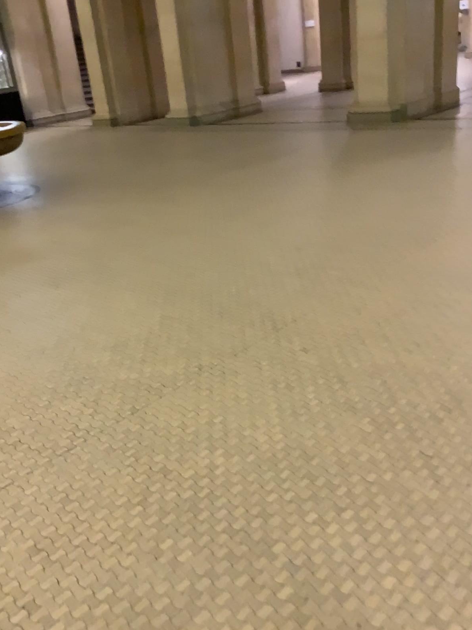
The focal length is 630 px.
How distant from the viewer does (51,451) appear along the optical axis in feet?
7.87

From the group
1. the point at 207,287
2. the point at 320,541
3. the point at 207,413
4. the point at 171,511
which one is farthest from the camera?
the point at 207,287

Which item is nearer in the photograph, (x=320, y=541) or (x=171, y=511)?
(x=320, y=541)

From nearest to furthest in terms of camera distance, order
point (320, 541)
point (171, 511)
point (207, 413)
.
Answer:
point (320, 541)
point (171, 511)
point (207, 413)

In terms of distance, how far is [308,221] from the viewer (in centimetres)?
500

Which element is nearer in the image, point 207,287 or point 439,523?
point 439,523

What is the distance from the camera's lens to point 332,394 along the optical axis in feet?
8.47

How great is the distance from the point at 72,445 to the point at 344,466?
104 cm

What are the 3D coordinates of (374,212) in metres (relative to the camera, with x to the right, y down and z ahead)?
(1.09, -0.81, 5.05)

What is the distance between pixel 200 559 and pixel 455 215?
3.71 m

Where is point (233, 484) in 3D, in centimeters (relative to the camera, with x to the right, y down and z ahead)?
(-1, 57, 211)

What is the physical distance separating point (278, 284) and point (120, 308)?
0.97 meters

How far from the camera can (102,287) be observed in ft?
13.5

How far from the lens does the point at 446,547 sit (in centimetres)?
176

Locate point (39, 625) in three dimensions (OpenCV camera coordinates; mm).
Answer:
(-522, 825, 1641)

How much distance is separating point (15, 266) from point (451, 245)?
315 centimetres

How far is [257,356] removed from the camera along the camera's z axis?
297 centimetres

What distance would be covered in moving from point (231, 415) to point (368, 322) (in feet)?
3.37

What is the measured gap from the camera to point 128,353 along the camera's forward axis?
10.3ft

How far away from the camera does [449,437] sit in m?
2.23

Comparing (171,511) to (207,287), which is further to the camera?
(207,287)

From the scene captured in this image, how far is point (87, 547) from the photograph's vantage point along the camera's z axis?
189 cm

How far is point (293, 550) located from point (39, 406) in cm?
141
